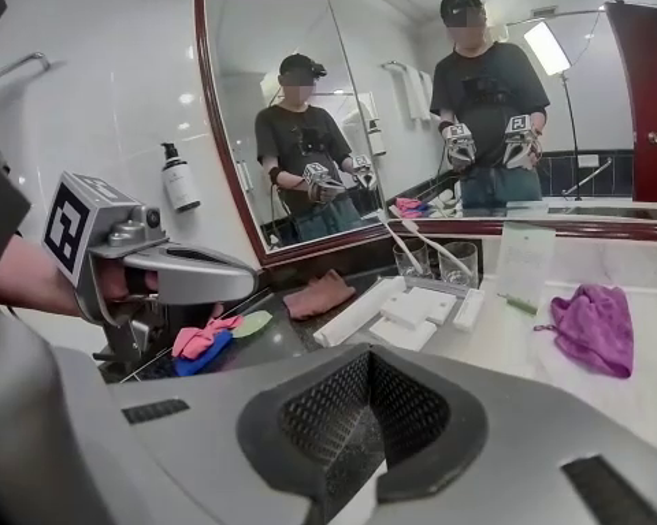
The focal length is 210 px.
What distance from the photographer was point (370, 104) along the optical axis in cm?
80.6

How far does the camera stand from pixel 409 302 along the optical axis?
0.319 metres

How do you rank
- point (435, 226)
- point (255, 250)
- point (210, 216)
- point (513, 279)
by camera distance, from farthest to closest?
1. point (255, 250)
2. point (210, 216)
3. point (435, 226)
4. point (513, 279)

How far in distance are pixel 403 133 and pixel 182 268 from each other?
1249 millimetres

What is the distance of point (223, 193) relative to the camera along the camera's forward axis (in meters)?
0.525

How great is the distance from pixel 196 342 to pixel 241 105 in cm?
60.3

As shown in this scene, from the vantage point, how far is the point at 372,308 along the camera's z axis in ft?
1.134

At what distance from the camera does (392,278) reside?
0.429 m

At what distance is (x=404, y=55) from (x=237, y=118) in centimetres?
131.6

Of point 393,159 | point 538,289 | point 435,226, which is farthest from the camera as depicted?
point 393,159

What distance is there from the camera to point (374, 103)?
82.8 cm

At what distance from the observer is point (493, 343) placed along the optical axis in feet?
0.752

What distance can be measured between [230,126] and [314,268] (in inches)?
18.05

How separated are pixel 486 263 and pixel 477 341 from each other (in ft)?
0.692

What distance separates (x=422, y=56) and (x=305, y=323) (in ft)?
6.434

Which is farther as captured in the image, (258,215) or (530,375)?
(258,215)

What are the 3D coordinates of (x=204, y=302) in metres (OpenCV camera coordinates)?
(-0.098, 0.033, 0.158)

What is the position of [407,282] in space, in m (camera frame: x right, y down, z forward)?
(0.156, 0.042, 0.391)

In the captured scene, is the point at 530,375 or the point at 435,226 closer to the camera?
the point at 530,375

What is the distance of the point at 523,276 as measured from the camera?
246mm

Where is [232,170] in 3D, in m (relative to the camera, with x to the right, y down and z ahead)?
(-0.268, -0.239, 0.513)

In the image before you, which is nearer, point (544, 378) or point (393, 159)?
point (544, 378)

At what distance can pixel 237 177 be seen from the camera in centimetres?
52.0
